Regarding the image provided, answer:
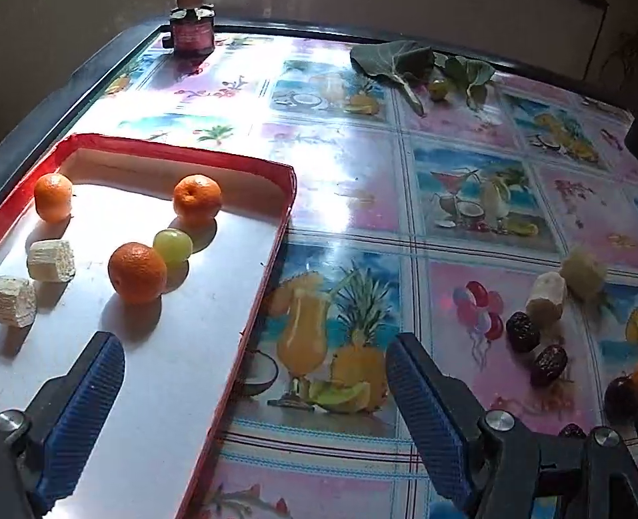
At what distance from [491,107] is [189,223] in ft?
1.281

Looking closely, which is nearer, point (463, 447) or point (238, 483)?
point (463, 447)

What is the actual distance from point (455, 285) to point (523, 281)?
0.061 meters

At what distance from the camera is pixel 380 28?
3.668 feet

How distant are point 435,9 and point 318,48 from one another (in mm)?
820

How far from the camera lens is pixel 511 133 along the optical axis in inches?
16.56

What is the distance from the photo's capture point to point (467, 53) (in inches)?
21.69

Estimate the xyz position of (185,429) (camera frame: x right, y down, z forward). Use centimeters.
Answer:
(-6.7, 9.1, 19.5)

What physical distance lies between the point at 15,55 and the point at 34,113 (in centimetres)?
125.9

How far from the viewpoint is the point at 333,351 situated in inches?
9.37

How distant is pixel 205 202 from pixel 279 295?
8.0cm

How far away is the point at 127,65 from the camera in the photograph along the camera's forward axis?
446 millimetres

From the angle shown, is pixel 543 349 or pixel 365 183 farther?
pixel 365 183

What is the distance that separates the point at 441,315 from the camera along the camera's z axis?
260 mm

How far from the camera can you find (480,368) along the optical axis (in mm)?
238

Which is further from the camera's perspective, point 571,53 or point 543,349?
point 571,53

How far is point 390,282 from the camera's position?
0.273 meters

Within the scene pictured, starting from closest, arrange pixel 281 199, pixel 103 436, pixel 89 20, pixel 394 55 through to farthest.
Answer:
1. pixel 103 436
2. pixel 281 199
3. pixel 394 55
4. pixel 89 20

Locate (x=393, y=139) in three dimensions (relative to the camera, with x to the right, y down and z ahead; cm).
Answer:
(7.3, -11.3, 38.0)

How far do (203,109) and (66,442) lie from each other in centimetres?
37.7

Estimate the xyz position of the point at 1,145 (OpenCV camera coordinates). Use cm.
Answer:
(-32.5, -11.4, 31.9)

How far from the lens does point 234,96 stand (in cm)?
40.8

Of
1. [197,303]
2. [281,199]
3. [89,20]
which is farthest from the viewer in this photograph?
[89,20]
